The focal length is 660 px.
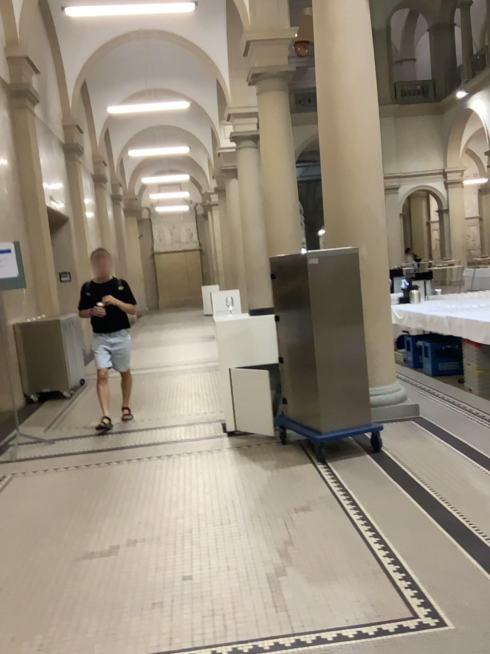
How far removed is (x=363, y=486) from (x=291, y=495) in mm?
455

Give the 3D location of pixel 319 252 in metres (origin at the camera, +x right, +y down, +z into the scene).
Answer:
(0.53, -0.53, 4.69)

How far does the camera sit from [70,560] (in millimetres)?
3346

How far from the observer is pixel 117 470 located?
489cm

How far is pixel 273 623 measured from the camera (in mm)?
2572

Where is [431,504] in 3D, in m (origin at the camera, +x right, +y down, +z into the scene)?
(1.05, 1.00, 3.64)

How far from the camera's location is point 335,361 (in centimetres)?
473

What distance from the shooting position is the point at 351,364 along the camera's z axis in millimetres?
4738

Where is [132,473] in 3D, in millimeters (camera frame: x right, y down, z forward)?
(-819, 1072, 4776)

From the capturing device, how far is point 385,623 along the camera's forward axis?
2.50m

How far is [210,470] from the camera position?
4.70 meters

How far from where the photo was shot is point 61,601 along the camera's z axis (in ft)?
9.57

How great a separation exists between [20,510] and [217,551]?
5.03 feet

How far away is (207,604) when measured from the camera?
277cm
